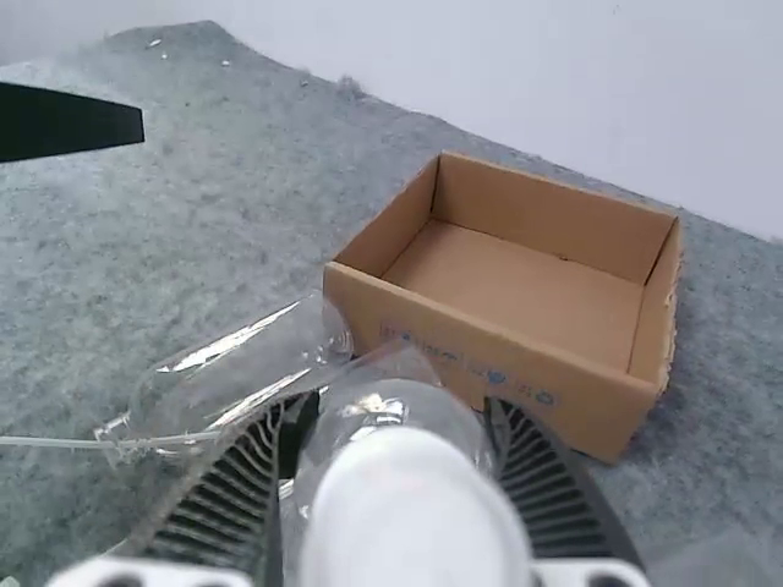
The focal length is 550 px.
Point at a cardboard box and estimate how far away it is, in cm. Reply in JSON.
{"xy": [531, 284], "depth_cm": 34.9}
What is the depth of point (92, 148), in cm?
16.9
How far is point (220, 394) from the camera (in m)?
0.265
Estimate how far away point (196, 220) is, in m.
0.372
